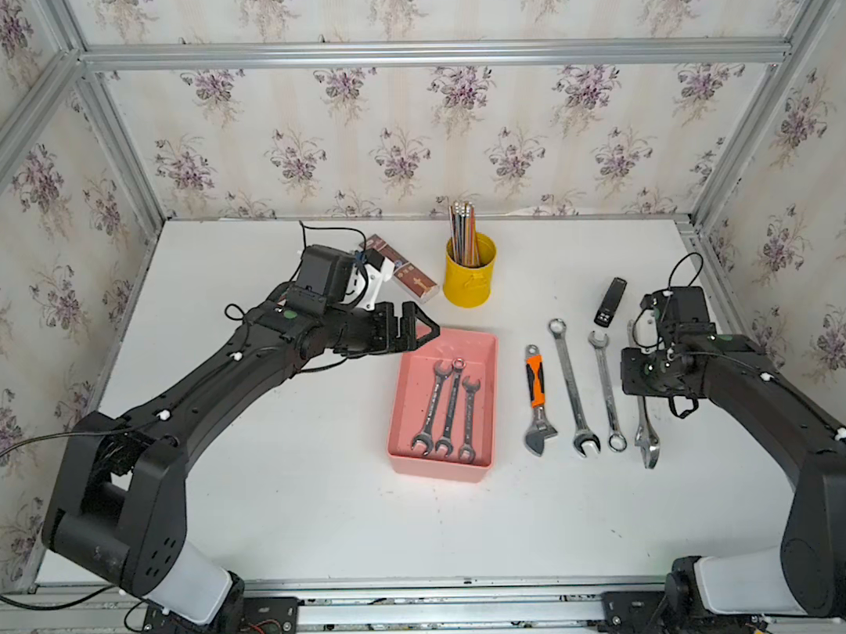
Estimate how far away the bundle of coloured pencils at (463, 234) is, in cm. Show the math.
Real span ≈ 11.7 cm
Edge pixels: (463, 203), (463, 266)
Span in pixels = 266 - 203 = 63 px
Focal length ≈ 570 px
Depth = focal length · real span / span in pixels = 570 · 11.7 / 63 = 105.9 cm
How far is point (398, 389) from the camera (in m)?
0.882
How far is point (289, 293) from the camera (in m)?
0.680
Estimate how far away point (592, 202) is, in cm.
125.9
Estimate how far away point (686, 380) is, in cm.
66.7
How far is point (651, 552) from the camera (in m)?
0.816
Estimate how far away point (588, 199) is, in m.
1.256
